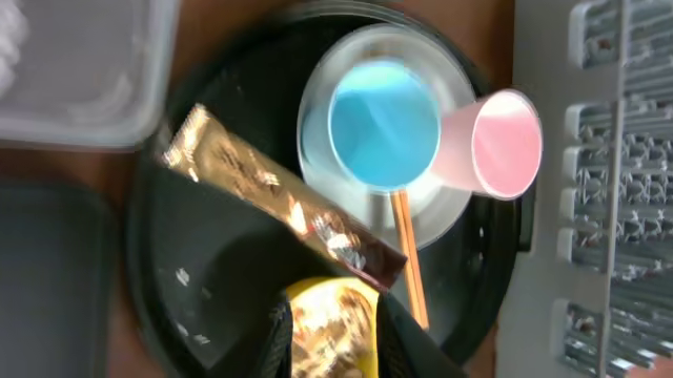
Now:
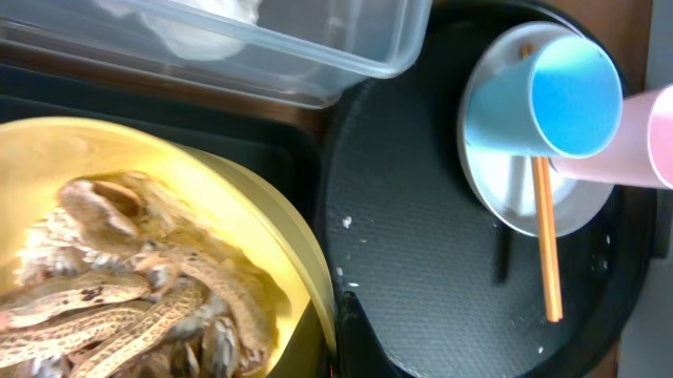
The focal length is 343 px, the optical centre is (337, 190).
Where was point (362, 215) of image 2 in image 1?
[202, 268]
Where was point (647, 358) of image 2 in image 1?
[520, 336]
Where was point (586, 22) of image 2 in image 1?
[438, 22]
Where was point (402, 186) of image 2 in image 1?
[248, 223]
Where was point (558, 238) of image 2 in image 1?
[429, 247]
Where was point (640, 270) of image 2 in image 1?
[511, 257]
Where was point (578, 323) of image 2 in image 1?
[459, 318]
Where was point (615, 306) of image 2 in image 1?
[490, 295]
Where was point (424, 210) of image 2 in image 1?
[278, 244]
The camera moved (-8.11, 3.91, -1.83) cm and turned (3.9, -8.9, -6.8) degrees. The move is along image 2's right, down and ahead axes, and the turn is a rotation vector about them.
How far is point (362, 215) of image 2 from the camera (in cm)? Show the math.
Match in image 1: (202, 268)
Lens distortion: small
Without the rotation = (202, 268) rotated by (-3.9, 8.9, 6.8) degrees = (250, 275)
Disparity in x = 250 - 362 = -112 px
Pixels from centre = 250 - 337 = -87 px
Depth = (focal length × move right - pixels from centre × move ahead) / disparity = (343 × (-8.11) - (-87) × (-1.83)) / (-112) = (-2781.73 - 159.21) / (-112) = -2940.94 / (-112) = 26.3 cm
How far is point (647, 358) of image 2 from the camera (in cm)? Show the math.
Match in image 1: (520, 336)
Lens distortion: small
Without the rotation = (520, 336) rotated by (-3.9, 8.9, 6.8) degrees = (580, 409)
Disparity in x = 580 - 647 = -67 px
Pixels from centre = 580 - 337 = 243 px
Depth = (focal length × move right - pixels from centre × move ahead) / disparity = (343 × (-8.11) - 243 × (-1.83)) / (-67) = (-2781.73 - (-444.69)) / (-67) = -2337.04 / (-67) = 34.9 cm
